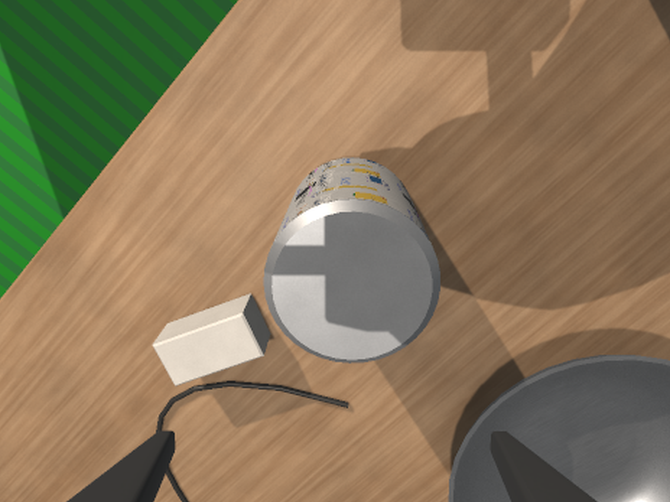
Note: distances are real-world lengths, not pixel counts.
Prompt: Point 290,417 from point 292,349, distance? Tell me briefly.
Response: About 5.3 cm, straight-line.

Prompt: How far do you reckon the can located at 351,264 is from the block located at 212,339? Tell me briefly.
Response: Around 13.8 cm, point to point.

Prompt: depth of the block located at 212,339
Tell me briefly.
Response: Estimated at 32.1 cm.

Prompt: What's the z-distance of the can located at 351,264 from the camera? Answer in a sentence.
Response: Its depth is about 21.9 cm.

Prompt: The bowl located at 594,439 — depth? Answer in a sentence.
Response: It's roughly 36.8 cm from the lens.

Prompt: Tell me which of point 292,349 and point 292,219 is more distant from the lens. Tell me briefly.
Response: Probably point 292,349.

